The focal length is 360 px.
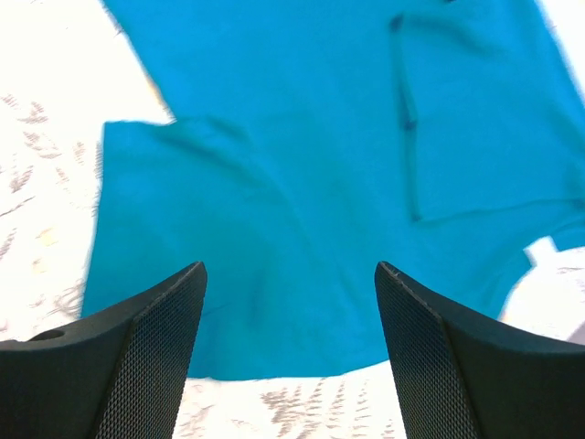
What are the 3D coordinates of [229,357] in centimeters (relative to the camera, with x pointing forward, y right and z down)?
(25.1, -4.4, 9.3)

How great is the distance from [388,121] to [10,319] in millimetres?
288

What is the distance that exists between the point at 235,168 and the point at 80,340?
188 mm

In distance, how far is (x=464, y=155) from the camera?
29.7 centimetres

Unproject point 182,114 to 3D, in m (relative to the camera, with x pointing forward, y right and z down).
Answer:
(0.237, -0.073, -0.072)

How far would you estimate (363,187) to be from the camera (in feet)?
0.907

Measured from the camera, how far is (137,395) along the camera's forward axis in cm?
8.5

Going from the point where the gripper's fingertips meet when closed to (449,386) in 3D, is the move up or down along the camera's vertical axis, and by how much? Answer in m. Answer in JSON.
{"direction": "down", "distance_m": 0.017}

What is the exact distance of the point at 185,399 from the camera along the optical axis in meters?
0.244

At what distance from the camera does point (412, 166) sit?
28.6 centimetres

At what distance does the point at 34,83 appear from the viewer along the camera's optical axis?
0.705 ft

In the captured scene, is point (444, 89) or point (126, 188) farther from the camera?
point (444, 89)

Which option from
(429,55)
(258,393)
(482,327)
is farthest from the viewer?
(429,55)

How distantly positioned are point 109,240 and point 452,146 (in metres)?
0.268

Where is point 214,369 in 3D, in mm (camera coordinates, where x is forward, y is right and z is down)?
(248, -54, 101)

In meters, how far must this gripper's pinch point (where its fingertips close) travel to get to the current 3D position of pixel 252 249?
0.108

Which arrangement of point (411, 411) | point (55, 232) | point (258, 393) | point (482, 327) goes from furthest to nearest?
point (258, 393) > point (55, 232) > point (411, 411) > point (482, 327)

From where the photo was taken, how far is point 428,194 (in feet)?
0.948

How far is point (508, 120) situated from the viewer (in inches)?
12.21

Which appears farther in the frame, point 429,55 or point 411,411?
point 429,55

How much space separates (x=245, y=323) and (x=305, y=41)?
207mm

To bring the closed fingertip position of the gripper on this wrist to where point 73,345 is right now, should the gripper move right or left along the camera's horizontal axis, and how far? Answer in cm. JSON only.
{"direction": "left", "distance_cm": 3.8}

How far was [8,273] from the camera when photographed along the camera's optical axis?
0.699ft

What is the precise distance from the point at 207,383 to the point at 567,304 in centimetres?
34.0

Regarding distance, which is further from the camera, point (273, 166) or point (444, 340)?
point (273, 166)

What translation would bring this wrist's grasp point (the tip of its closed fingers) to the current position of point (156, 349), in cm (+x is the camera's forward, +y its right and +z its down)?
(-5.3, -3.5, 1.5)

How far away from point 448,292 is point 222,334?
0.615 feet
